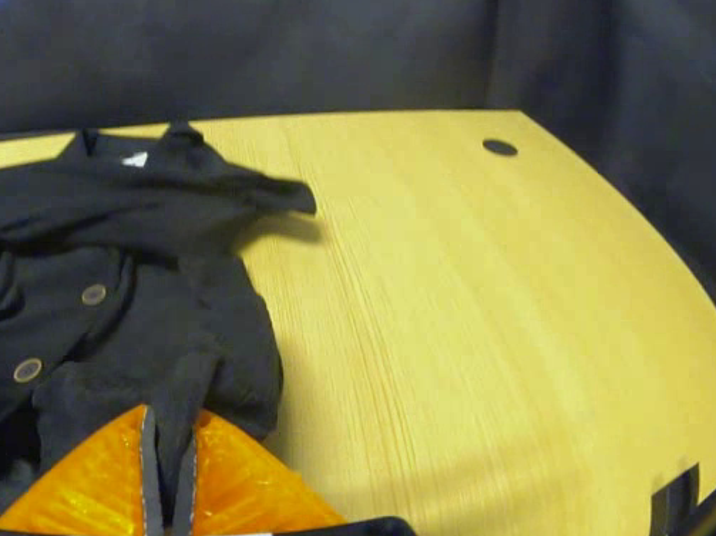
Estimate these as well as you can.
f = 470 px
Given the spot at pixel (164, 191) and the spot at pixel (268, 95), return the one closer to the camera. Answer: the spot at pixel (164, 191)
How far does the spot at pixel (39, 88) sit from the spot at pixel (201, 110)? Answer: ~11.6 inches
Need depth of the spot at pixel (215, 245) from the camera. Answer: ~14.9 inches
How far is the spot at pixel (201, 110) from me, looking through this camera? Answer: ~27.7 inches
